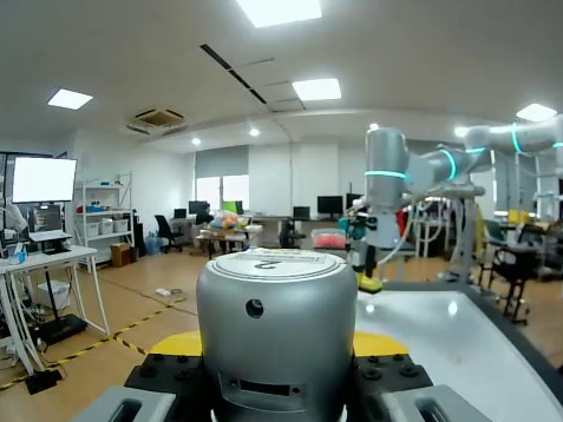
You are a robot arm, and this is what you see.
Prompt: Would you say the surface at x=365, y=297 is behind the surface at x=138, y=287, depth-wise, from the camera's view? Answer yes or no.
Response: no

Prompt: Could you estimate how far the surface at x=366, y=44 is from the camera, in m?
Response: 2.00

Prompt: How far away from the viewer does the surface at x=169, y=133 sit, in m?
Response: 4.54

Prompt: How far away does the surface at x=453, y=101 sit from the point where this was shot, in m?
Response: 2.85

